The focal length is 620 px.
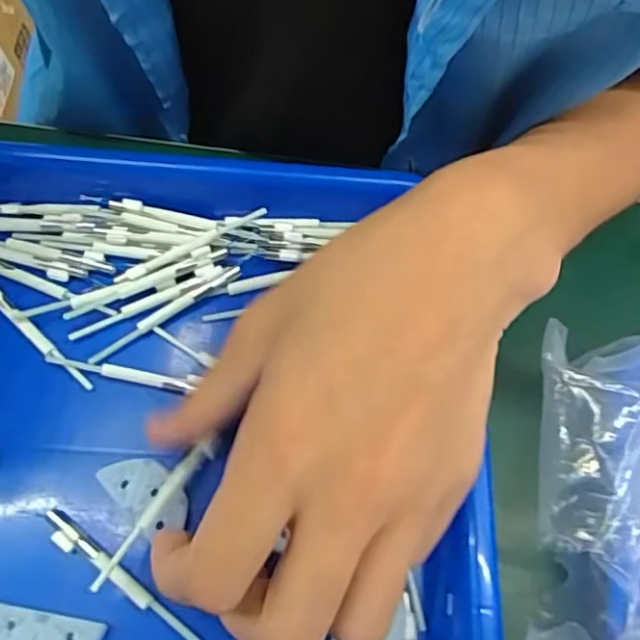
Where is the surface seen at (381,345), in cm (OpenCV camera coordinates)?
(1.8, 0.7, 17.7)

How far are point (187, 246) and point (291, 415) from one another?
116 mm

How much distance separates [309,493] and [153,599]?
0.279 feet

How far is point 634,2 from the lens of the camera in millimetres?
185

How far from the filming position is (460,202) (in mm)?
190

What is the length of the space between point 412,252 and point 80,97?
0.18m

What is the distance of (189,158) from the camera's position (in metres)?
0.29

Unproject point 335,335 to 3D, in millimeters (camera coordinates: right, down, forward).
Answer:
(5, 4, 179)

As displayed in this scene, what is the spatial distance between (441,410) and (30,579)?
0.18 m

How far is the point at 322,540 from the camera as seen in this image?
6.89 inches

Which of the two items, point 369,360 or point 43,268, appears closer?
point 369,360

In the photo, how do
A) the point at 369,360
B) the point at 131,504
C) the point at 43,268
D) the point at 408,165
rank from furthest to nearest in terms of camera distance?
the point at 408,165, the point at 43,268, the point at 131,504, the point at 369,360

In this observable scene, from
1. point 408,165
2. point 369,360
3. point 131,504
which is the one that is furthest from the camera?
point 408,165

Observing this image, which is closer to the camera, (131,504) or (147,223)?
(131,504)

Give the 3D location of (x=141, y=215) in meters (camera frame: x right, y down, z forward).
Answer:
(-0.077, -0.046, 0.268)

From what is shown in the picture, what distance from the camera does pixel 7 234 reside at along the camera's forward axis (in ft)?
0.88

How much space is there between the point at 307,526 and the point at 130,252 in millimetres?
148

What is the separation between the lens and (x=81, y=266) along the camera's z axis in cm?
26.6

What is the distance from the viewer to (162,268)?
260 mm

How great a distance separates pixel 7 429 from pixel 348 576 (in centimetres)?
14.4

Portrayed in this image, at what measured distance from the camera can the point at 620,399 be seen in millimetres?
211

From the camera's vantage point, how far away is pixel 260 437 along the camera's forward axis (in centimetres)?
17.6
